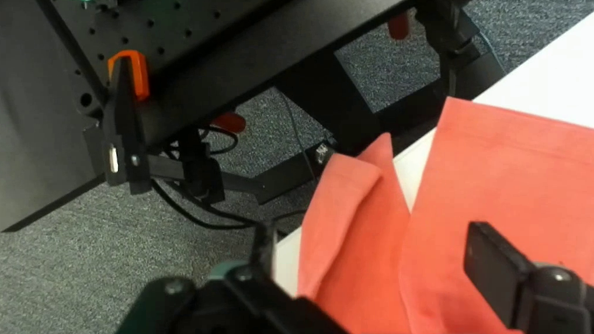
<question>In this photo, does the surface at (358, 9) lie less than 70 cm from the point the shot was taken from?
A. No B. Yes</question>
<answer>B</answer>
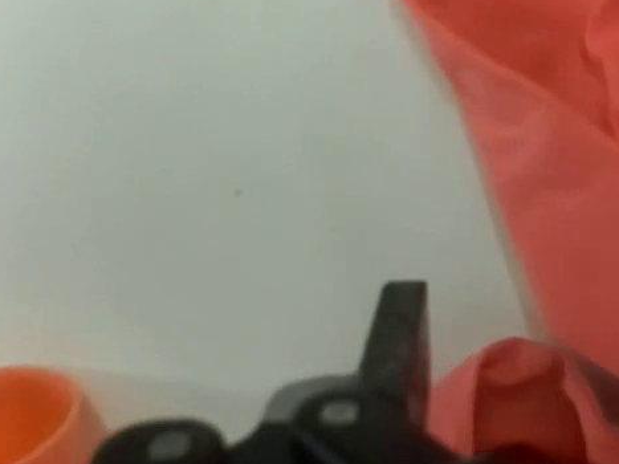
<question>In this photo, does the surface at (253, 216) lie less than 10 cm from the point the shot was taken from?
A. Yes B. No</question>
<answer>B</answer>
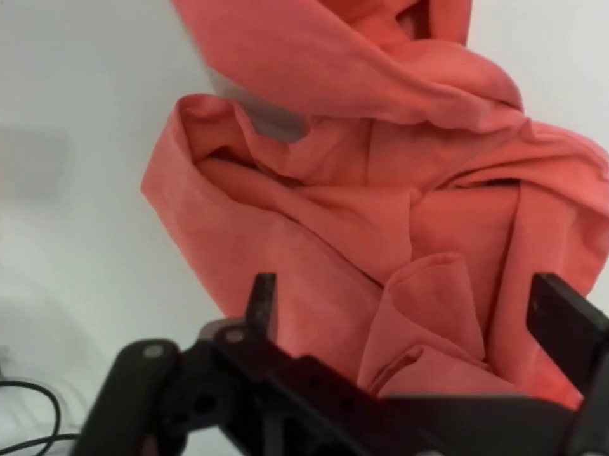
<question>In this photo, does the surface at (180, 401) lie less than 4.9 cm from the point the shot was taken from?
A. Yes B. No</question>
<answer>B</answer>
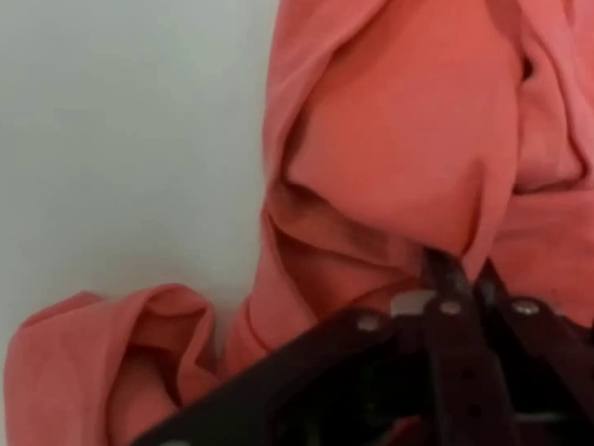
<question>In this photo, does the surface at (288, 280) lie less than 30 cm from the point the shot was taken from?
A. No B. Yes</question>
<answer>B</answer>
